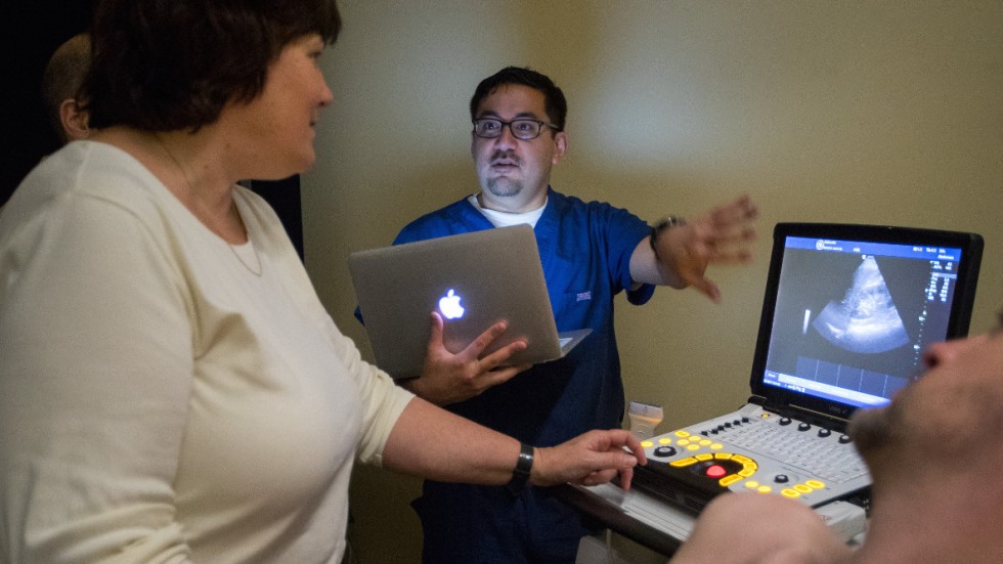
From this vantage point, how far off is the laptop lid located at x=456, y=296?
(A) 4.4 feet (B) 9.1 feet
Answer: A
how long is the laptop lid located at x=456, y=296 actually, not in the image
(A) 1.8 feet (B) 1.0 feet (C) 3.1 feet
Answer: B
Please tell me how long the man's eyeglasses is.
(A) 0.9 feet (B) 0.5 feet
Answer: B
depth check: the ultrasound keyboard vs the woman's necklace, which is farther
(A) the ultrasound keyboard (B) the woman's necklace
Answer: A
